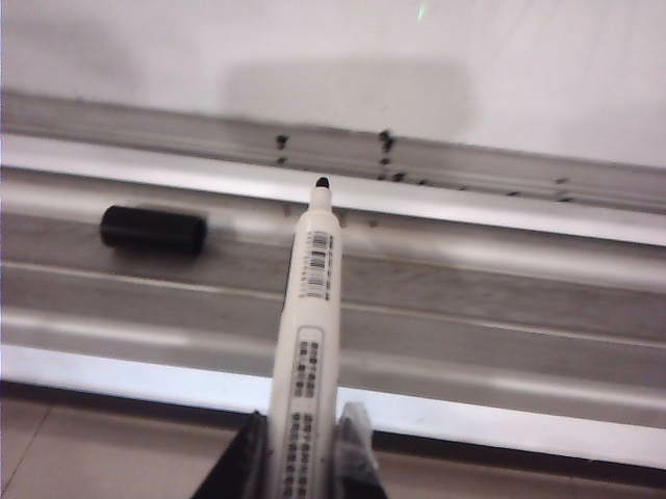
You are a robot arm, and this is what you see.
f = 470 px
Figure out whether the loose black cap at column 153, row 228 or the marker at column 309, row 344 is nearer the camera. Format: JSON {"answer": "marker"}
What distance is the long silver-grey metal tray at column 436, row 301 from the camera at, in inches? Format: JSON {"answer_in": 6.3}
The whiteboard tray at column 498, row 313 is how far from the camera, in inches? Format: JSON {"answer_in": 6.3}
